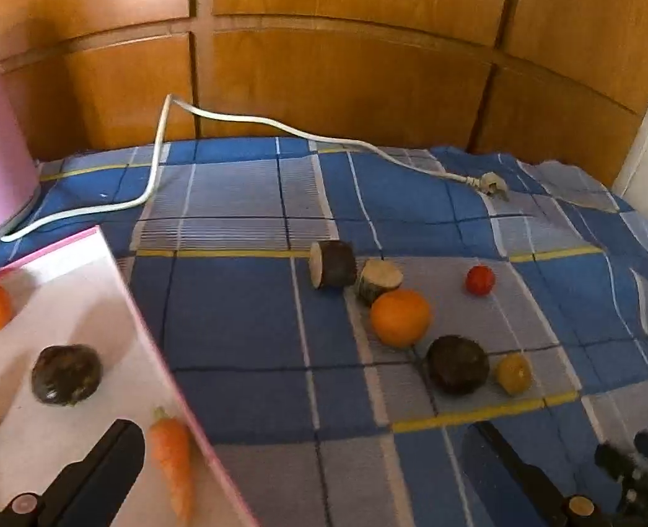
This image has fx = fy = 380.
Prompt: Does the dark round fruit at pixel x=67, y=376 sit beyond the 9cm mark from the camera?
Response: Yes

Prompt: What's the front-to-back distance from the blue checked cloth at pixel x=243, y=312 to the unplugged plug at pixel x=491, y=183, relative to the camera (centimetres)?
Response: Along the optical axis, the unplugged plug at pixel x=491, y=183 lies beyond the blue checked cloth at pixel x=243, y=312 by 16.0cm.

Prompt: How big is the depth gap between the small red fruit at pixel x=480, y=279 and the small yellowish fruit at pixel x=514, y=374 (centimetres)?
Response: The depth of the small red fruit at pixel x=480, y=279 minus the depth of the small yellowish fruit at pixel x=514, y=374 comes out to 7.1cm.

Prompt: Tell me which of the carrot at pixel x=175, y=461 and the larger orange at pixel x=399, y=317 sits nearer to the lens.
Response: Of the carrot at pixel x=175, y=461 and the larger orange at pixel x=399, y=317, the one in front from the camera's view is the carrot.

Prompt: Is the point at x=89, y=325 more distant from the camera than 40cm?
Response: No

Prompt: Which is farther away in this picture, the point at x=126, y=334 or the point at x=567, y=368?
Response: Between the point at x=567, y=368 and the point at x=126, y=334, the one that lies farther from the camera is the point at x=567, y=368.

